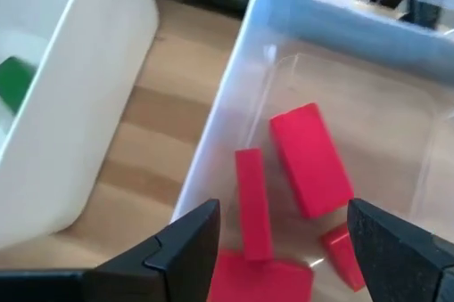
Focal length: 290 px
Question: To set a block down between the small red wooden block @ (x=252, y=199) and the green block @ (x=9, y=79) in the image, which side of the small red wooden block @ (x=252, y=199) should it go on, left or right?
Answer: Left.

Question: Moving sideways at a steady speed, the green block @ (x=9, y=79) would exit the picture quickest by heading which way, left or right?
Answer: Left.

